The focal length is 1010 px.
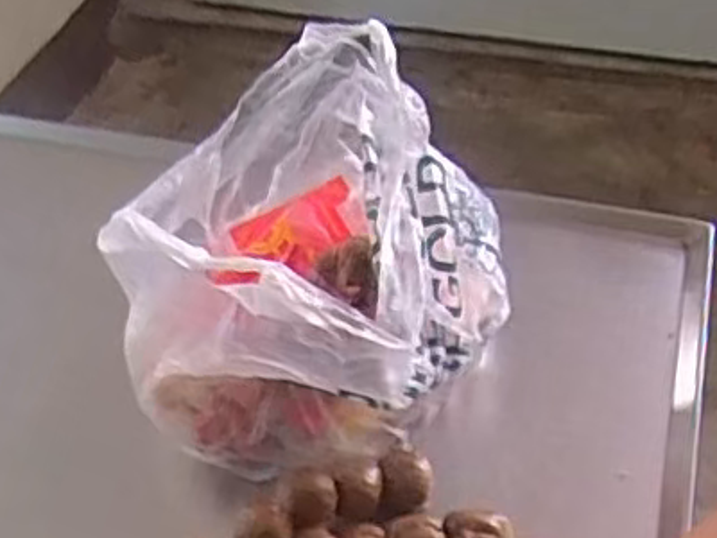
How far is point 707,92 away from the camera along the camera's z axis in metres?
2.302

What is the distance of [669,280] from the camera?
2.478ft

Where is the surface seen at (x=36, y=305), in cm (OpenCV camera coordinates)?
(-24.4, 2.8, 75.6)

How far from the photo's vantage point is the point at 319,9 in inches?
98.16

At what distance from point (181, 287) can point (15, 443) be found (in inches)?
8.27

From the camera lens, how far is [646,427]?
0.663 m

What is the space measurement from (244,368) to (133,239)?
8.9cm

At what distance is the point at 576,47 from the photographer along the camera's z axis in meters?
2.347

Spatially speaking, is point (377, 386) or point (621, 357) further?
point (621, 357)

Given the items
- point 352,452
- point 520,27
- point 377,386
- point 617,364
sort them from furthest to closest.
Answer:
point 520,27 > point 617,364 > point 352,452 > point 377,386

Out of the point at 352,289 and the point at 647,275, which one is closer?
the point at 352,289

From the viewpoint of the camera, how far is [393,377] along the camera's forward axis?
1.685 ft

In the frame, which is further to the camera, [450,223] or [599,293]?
[599,293]

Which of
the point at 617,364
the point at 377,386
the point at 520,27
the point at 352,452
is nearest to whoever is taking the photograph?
the point at 377,386

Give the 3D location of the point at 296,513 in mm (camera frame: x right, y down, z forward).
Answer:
(-36, 140, 579)

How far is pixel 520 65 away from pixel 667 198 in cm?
50.5

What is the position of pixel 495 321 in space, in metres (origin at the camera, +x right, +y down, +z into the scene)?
(0.086, 0.033, 0.642)

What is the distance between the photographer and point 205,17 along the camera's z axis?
2.592 meters

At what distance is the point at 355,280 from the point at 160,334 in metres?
0.130

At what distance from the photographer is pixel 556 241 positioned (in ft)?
2.553

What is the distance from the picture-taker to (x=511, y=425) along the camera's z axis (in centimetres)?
66.3

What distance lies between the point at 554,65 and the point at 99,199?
1.738 m

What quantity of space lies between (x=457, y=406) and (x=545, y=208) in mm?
205
